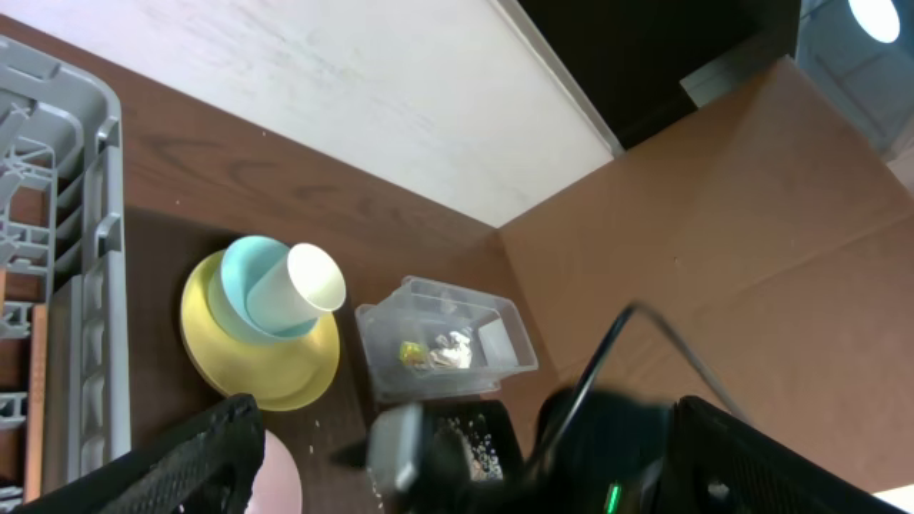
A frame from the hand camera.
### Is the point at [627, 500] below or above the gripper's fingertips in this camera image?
The point at [627, 500] appears below the gripper's fingertips in the camera image.

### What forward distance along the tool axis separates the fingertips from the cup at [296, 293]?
316 millimeters along the approach axis.

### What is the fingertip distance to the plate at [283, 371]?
It measures 449 millimeters.

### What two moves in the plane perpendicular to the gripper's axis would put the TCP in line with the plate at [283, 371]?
The gripper should go 189 millimeters left and 254 millimeters down.

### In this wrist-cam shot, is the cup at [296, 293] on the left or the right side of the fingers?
Looks like left.

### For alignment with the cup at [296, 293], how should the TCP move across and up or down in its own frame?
The alignment correction needed for the cup at [296, 293] in gripper coordinates is 159 millimeters left and 156 millimeters down.

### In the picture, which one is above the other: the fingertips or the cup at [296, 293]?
The cup at [296, 293] appears above the fingertips in the picture.

